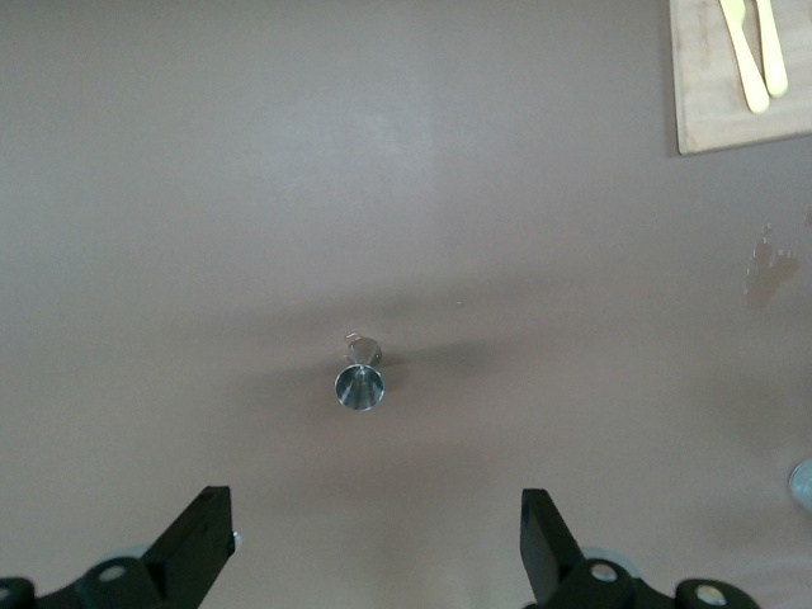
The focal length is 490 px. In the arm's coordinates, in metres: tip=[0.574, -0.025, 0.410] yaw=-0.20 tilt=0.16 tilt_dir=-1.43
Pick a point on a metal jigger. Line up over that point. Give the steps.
Metal jigger: at (359, 386)
Going straight down, the gripper lands at: (381, 278)
Error right in the image ~ -0.024 m
Error up in the image ~ -0.089 m
Image right, in the arm's axes = (cos(yaw), sin(yaw)) = (cos(-0.20), sin(-0.20)) = (0.980, -0.199)
Image up, in the arm's axes = (-sin(yaw), cos(yaw)) = (0.199, 0.980)
Move = error right * image right + error up * image up = -0.024 * (0.980, -0.199) + (-0.089) * (0.199, 0.980) = (-0.041, -0.082) m
Target = tip + move = (0.574, -0.025) + (-0.041, -0.082) = (0.533, -0.107) m
Length of the move = sqrt((-0.041)**2 + (-0.082)**2) = 0.092 m
Lined up before moving (within 0.02 m)? 0.092 >= 0.02, so no
